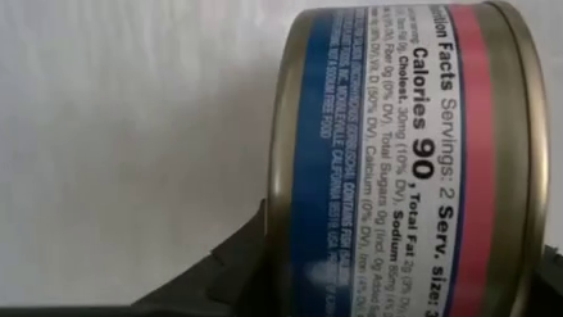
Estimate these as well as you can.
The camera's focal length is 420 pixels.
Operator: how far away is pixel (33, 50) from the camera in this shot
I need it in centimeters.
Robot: around 14 cm
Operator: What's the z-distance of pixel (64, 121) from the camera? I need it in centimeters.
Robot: around 14 cm
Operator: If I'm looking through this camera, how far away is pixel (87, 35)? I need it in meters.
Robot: around 0.14 m
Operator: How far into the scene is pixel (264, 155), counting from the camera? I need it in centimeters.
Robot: around 15 cm
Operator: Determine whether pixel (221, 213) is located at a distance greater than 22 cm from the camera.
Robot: no
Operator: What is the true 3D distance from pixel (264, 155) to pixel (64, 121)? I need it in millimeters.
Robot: around 66 mm
